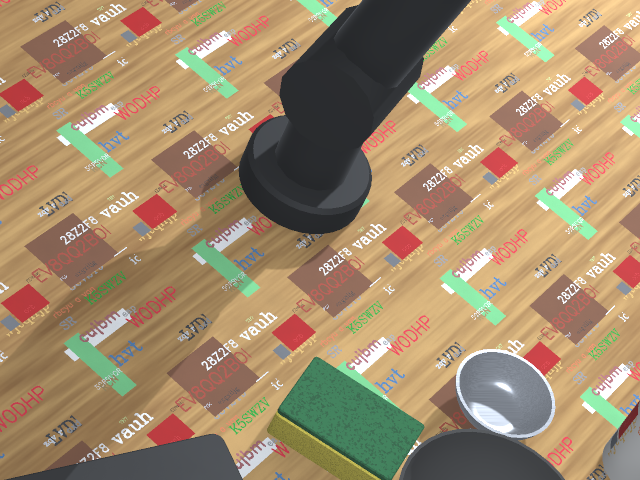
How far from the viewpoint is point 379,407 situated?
1636 mm

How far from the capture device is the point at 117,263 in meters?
1.69

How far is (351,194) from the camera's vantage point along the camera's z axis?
177.6cm

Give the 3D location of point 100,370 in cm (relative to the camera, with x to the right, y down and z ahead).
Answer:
(-17.4, 10.4, 161.4)

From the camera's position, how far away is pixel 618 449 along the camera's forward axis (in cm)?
169.0

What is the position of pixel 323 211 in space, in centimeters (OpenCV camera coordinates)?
(0.3, -2.5, 175.5)

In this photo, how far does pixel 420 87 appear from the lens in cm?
194.5

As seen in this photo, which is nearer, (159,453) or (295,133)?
(159,453)

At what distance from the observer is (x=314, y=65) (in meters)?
1.66

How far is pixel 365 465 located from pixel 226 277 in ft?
0.73

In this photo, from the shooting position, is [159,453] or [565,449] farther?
[565,449]

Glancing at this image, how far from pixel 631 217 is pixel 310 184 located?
346 millimetres

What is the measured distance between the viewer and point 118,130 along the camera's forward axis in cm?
178.4

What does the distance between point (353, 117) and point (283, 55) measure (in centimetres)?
26.2

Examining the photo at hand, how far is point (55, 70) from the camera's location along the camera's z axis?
5.921ft

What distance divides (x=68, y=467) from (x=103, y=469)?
1.07 inches
